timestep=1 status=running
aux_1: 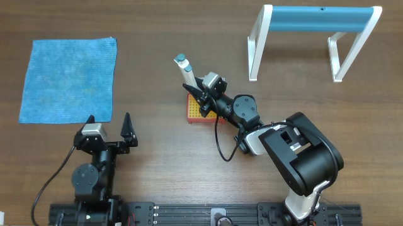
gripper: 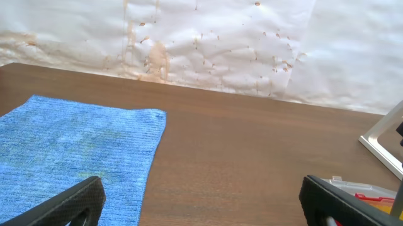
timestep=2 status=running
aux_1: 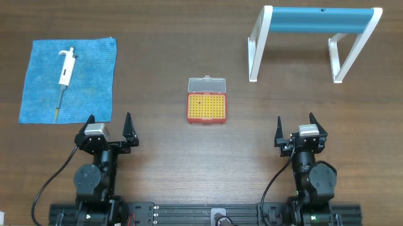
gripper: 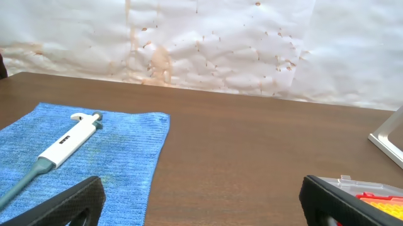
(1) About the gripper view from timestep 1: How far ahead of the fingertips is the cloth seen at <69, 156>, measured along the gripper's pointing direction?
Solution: 16.7cm or so.
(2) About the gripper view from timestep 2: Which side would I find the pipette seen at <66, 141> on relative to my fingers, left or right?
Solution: Left, I think.
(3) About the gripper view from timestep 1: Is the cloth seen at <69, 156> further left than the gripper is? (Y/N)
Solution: Y
